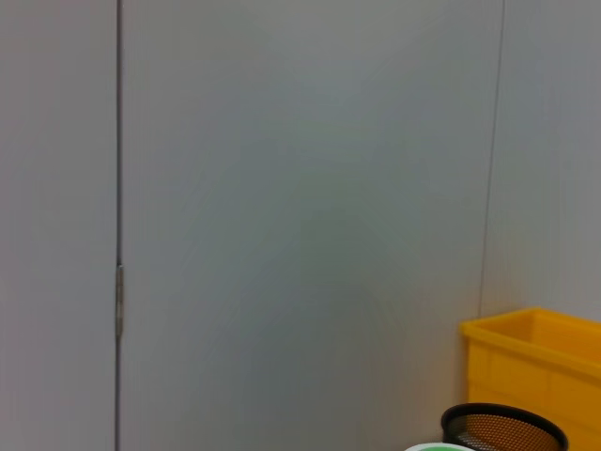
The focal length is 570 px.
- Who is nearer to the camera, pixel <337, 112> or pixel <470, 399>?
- Pixel <337, 112>.
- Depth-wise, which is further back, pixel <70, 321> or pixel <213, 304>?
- Pixel <213, 304>.
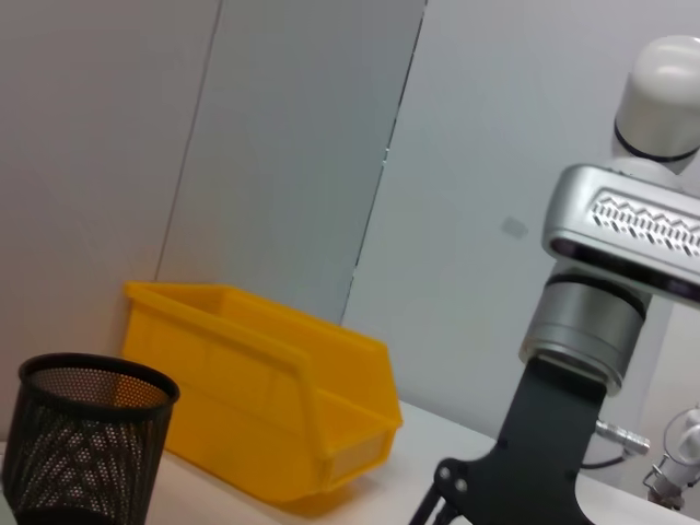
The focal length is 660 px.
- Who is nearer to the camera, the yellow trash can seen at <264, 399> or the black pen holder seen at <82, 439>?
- The black pen holder.
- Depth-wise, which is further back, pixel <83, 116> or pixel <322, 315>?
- Pixel <322, 315>.
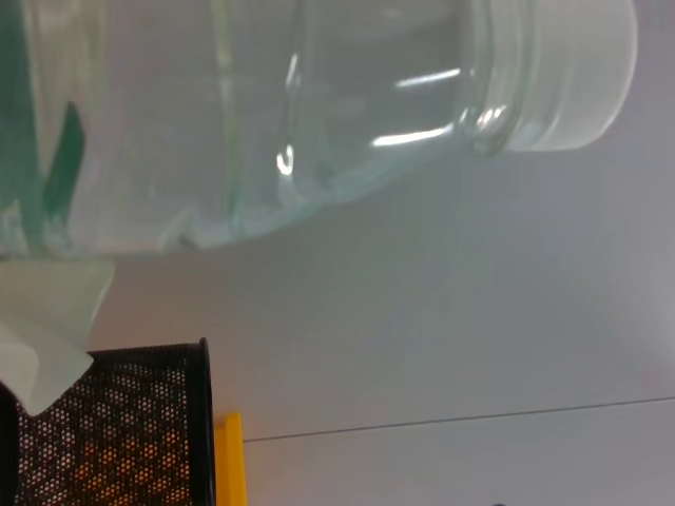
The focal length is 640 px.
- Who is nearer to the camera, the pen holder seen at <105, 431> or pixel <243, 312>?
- The pen holder seen at <105, 431>.
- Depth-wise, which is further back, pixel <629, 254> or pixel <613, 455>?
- Pixel <613, 455>.
